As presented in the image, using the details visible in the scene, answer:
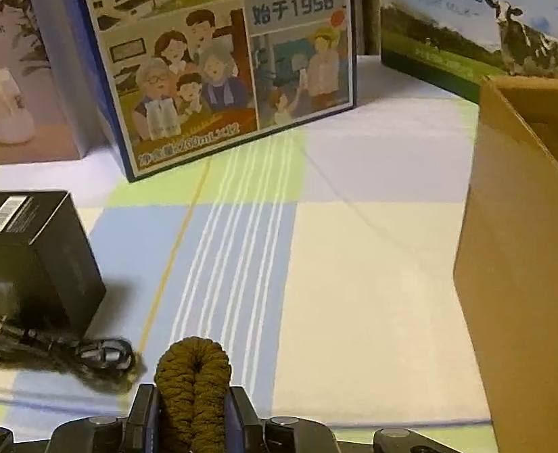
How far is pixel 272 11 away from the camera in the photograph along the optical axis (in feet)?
1.216

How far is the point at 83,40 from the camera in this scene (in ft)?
1.084

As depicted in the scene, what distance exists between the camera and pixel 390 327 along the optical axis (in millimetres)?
270

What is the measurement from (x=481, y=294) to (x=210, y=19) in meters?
0.260

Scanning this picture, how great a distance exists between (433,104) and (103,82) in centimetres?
30.6

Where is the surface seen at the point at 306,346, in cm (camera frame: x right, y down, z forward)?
(1.5, 6.3, 26.4)

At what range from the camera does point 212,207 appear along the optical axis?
36.1cm

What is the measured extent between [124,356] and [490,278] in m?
0.186

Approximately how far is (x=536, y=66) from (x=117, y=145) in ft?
1.184

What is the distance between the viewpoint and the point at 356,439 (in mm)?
220

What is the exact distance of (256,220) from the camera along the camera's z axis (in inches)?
13.65

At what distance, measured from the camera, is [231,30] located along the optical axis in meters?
0.364

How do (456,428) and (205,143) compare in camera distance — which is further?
(205,143)

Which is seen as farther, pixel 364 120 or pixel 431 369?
pixel 364 120

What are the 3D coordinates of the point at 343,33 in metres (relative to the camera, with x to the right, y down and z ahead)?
(0.059, -0.165, 0.414)

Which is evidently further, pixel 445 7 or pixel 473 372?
pixel 445 7

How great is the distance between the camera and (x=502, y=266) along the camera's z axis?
0.210 m

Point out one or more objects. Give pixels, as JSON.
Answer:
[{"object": "brown braided hair tie", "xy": [192, 419]}]
